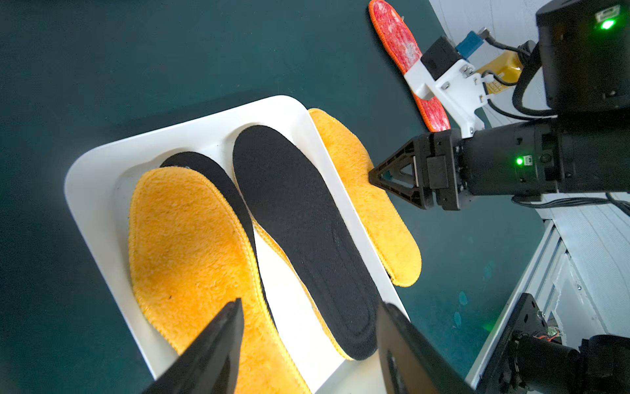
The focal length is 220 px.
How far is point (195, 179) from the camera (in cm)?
17.3
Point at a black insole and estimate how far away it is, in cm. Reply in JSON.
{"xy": [283, 187], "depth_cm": 20.7}
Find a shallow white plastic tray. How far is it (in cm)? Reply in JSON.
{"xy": [103, 175], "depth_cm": 15.5}
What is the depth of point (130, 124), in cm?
18.3
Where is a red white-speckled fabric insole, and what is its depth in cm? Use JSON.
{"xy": [397, 38], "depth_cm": 34.9}
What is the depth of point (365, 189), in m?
0.267
